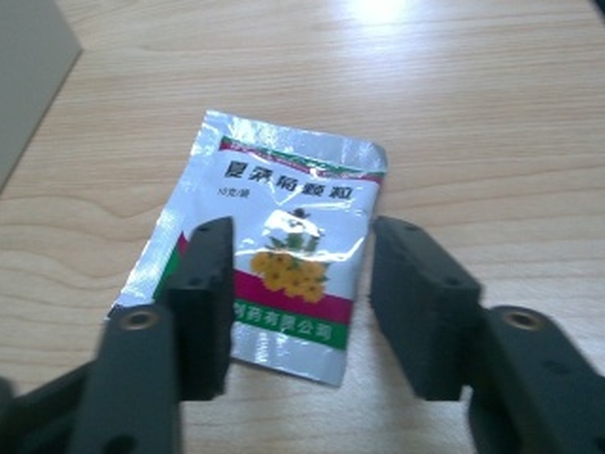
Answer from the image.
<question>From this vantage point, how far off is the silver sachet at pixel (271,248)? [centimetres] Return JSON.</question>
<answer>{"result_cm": 12.5}</answer>
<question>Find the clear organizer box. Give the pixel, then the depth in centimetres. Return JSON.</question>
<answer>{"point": null, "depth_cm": null}</answer>
